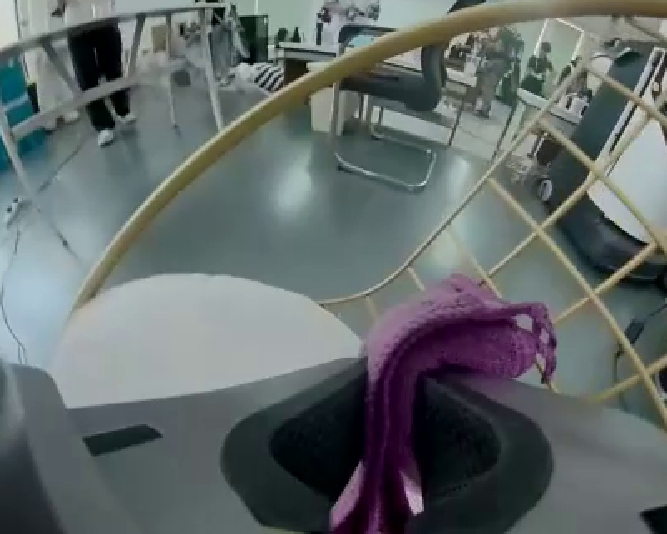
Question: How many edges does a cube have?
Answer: Twelve

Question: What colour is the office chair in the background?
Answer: Black

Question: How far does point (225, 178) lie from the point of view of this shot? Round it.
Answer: 113 cm

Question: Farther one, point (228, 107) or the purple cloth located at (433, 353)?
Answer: point (228, 107)

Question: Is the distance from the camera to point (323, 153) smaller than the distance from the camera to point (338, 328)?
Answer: nope

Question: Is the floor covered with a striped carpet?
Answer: No, it's plain and shiny

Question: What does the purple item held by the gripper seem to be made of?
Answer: Soft fabric

